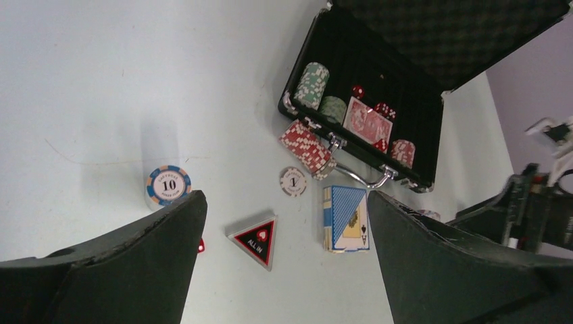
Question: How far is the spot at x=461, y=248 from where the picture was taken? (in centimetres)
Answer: 7.5 centimetres

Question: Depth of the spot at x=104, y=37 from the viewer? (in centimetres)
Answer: 34.2 centimetres

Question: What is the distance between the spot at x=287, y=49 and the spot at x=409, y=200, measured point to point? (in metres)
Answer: 0.328 metres

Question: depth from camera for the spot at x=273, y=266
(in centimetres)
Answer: 36.9 centimetres

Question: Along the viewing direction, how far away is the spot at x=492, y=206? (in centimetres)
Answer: 31.6 centimetres

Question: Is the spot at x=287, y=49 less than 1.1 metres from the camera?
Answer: Yes

